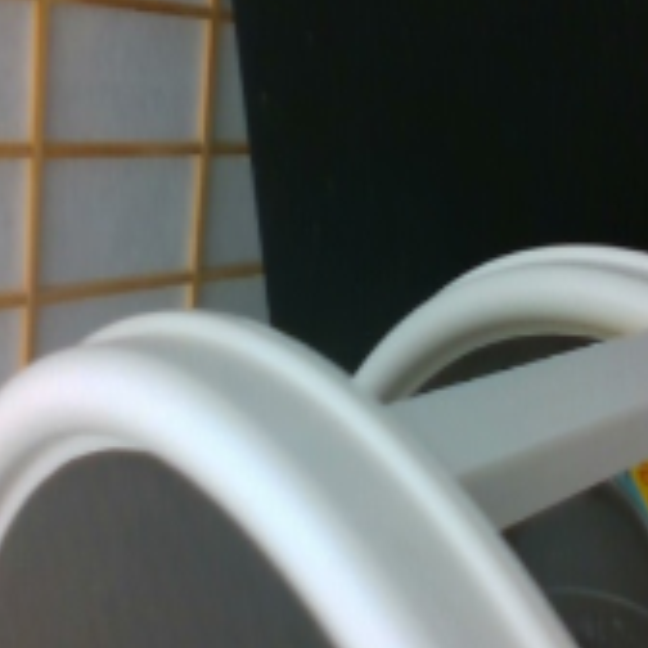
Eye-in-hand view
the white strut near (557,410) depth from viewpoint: 198 millimeters
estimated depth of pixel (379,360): 348 millimeters
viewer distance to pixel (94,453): 217 millimeters
